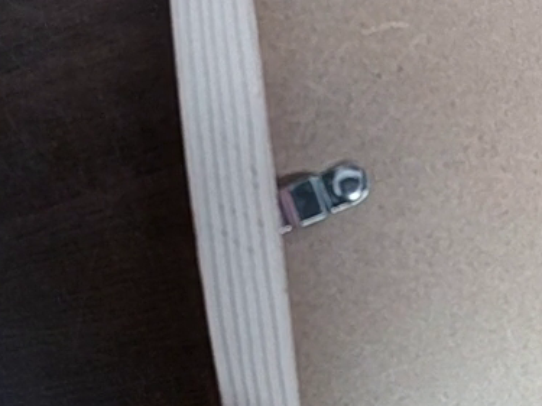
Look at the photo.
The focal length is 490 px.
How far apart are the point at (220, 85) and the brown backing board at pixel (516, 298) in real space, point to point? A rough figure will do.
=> About 0.08 meters.
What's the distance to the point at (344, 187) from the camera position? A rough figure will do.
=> About 0.10 meters.
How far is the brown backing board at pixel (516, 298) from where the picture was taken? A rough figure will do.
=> About 0.10 meters.
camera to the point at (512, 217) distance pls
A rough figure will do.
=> About 0.10 meters.
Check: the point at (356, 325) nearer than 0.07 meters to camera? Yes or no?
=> No.
